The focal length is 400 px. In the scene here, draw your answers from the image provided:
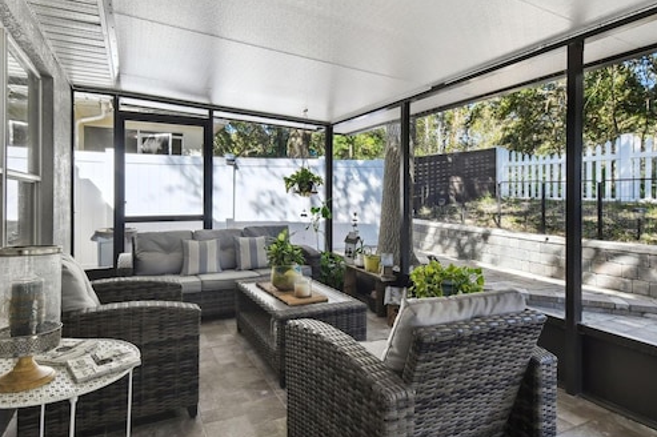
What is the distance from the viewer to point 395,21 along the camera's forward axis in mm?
2614

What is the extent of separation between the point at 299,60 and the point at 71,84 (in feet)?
8.59

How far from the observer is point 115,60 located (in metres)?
3.40

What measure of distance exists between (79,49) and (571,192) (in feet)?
12.9

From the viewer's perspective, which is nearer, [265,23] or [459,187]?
[265,23]

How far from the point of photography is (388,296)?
4.17m

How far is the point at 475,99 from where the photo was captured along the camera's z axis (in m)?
4.22

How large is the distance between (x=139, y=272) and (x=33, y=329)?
3.06m

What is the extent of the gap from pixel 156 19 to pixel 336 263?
11.5ft

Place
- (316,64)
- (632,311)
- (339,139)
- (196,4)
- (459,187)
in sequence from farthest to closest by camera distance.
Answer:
(339,139) > (459,187) > (316,64) > (632,311) > (196,4)

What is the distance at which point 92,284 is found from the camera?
9.39 feet

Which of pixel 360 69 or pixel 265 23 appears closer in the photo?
pixel 265 23

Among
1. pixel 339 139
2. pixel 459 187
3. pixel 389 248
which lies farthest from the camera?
pixel 339 139

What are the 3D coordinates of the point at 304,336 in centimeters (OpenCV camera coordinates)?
(-12, 59, 203)

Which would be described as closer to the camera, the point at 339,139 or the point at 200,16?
the point at 200,16

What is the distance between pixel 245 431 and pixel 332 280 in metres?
3.01

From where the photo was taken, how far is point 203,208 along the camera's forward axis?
5210 millimetres

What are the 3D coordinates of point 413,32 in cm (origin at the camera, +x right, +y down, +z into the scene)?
(59, -130, 278)

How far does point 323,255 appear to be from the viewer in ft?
17.4

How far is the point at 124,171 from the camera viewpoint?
183 inches

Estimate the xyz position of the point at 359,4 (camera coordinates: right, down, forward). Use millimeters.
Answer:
(182, -1298, 2395)

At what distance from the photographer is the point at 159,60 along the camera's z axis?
3.48 m

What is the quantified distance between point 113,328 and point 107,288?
0.81m
